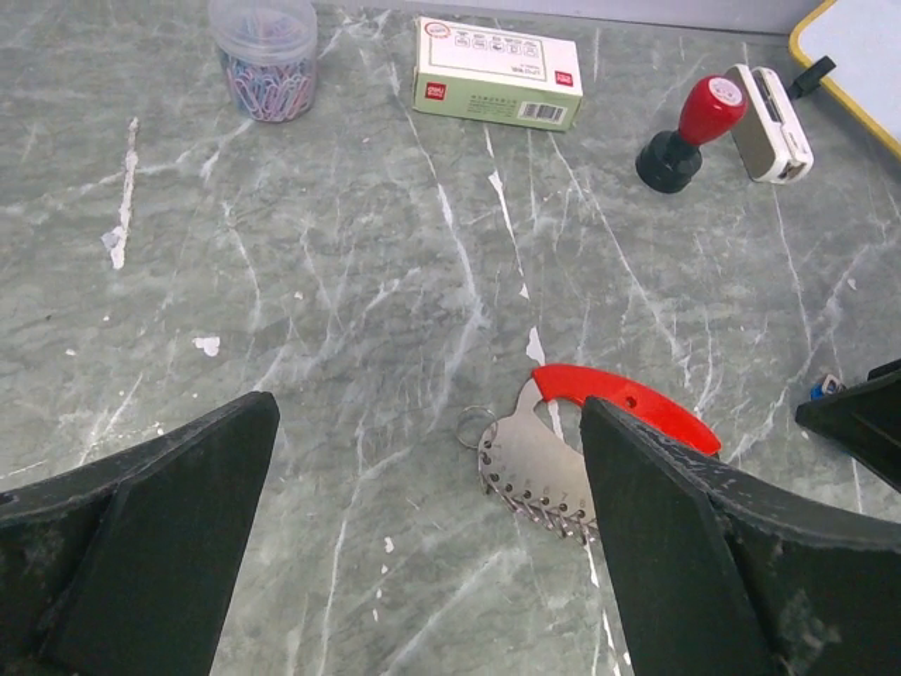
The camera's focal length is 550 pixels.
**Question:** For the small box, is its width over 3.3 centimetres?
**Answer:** Yep

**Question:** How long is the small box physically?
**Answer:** ~11.0 centimetres

